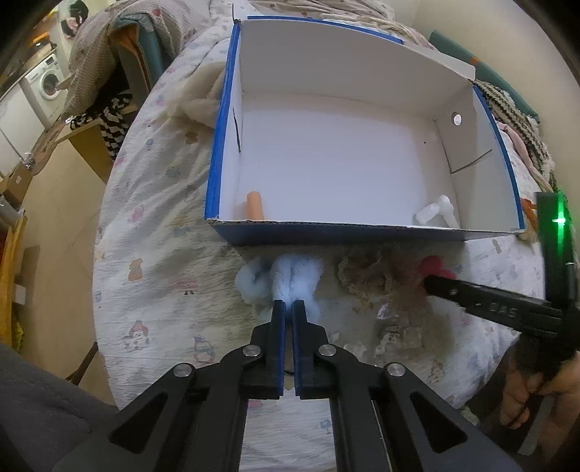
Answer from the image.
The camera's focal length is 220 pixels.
Prompt: Camera-wise, pixel (210,85) or pixel (371,68), which is closer?
Response: Pixel (371,68)

Prompt: I want to know how far pixel (128,164) is from the camera. Give it in millimeters.
Response: 234 mm

Prompt: Report the depth value at pixel (477,281). Give it in millimeters.
Response: 237 mm

Prompt: Okay, pixel (375,133) versus pixel (127,301): which one's closer to the camera?
Response: Pixel (127,301)

Prompt: What's the distance from my viewpoint to pixel (364,84) in millimeters?
Response: 238 mm

Prompt: Now find how far pixel (477,281) is from pixel (364,84). Give it in millimeters.
Response: 324 mm

